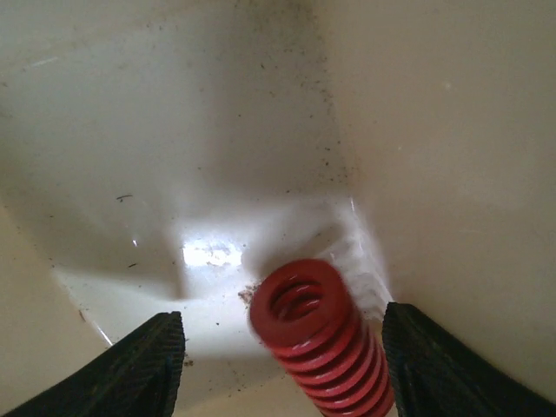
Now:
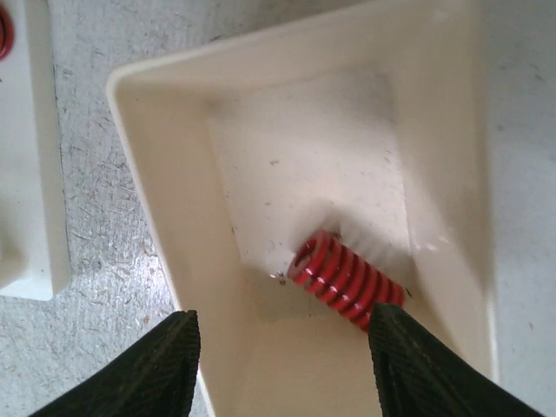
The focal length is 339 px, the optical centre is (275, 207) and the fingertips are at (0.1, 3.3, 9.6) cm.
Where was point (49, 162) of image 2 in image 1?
out of view
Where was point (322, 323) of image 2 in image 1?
[259, 399]
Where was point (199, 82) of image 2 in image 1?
out of view
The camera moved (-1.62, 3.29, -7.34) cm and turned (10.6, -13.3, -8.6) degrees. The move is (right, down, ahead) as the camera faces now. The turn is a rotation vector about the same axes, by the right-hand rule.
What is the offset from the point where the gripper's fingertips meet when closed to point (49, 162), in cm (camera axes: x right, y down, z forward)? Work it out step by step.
Match in image 1: out of view, so can't triangulate
Depth by eye ≈ 17.4 cm
Right of the camera ≈ -11.8 cm
Down from the camera ≈ -2.4 cm
From the fingertips = (right, down, depth) - fingertips = (-11.8, -2.4, 17.4) - (0.1, 3.3, 9.6) = (-11.9, -5.7, 7.8) cm
Would the fingertips close on that exact spot? no
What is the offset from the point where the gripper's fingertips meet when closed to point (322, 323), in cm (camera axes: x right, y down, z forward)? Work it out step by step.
Match in image 1: (259, 399)
Lens distortion: small
Without the rotation = (259, 399) rotated by (-10.6, 13.3, 8.6) degrees = (303, 495)
Disparity in y = 495 - 323 = 172 px
Pixels from centre = 495 - 207 = 288 px
Depth = (focal length × move down - pixels from centre × move ahead) / disparity = (339 × 3.29 - 288 × (-7.34)) / 172 = (1115.31 - (-2113.92)) / 172 = 3229.23 / 172 = 18.8 cm
Right of the camera = (x - centre x) × depth / focal length = (322 - 275) × 18.8 / 339 = 2.6 cm
Down from the camera = (y - centre y) × depth / focal length = (323 - 207) × 18.8 / 339 = 6.4 cm
From the fingertips = (right, down, depth) - fingertips = (2.6, 6.4, 18.8) - (0.1, 3.3, 9.6) = (2.5, 3.1, 9.2) cm
Would the fingertips close on that exact spot? no
